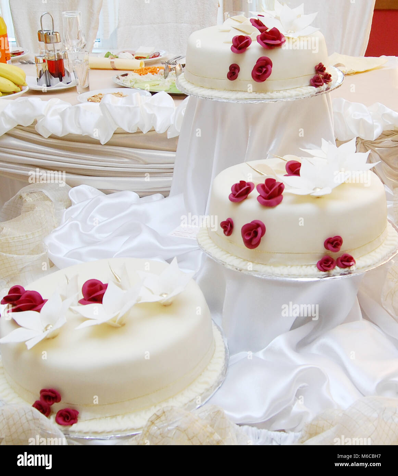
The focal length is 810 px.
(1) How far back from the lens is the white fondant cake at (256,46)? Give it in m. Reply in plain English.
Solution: Close to 1.52 m.
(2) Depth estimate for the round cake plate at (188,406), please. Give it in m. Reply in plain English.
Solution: 1.23 m.
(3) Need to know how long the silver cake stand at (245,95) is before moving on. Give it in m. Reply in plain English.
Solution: About 0.30 m.
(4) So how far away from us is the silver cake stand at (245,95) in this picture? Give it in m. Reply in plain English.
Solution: 1.50 m or so.
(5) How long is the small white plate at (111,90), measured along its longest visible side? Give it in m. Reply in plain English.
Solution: That's around 0.18 m.
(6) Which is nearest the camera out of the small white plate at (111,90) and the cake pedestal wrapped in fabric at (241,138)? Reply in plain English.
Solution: Pretty sure it's the cake pedestal wrapped in fabric.
